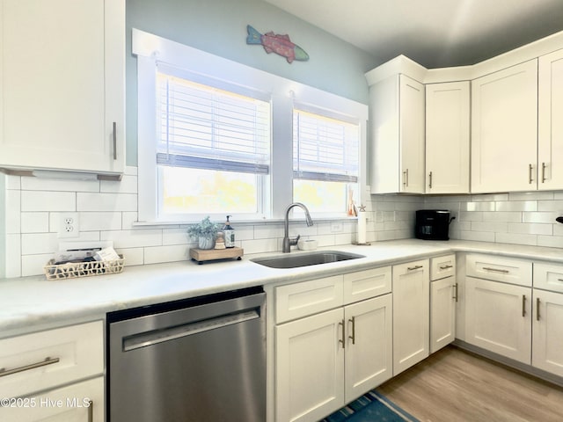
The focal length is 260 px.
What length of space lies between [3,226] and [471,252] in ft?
9.99

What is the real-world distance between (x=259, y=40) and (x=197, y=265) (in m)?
1.63

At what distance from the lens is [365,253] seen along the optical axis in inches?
76.8

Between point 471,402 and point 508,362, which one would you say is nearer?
point 471,402

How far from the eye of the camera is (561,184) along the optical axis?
1.96 meters

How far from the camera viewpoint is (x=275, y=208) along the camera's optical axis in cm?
200

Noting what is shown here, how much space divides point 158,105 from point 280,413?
183cm

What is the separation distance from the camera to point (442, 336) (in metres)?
2.19

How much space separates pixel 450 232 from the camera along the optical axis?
9.48 feet

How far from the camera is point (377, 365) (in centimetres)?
172

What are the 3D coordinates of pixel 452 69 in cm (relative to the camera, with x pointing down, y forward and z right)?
(-132, 246, 159)

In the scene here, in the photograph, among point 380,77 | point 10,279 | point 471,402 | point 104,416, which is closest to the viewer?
point 104,416

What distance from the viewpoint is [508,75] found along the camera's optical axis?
222cm

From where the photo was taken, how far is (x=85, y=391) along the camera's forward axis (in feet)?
2.88

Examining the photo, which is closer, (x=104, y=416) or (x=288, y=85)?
(x=104, y=416)

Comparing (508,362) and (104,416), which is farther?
(508,362)

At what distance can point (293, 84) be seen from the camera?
2057mm

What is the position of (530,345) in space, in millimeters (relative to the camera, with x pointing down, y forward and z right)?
(977, 1912, 1804)

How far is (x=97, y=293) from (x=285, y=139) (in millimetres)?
1538

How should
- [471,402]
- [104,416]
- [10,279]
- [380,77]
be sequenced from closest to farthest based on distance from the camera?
[104,416], [10,279], [471,402], [380,77]

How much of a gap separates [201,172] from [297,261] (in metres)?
0.93

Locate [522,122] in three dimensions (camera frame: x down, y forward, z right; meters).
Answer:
(-0.72, 2.16, 1.97)

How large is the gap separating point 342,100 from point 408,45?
879 millimetres
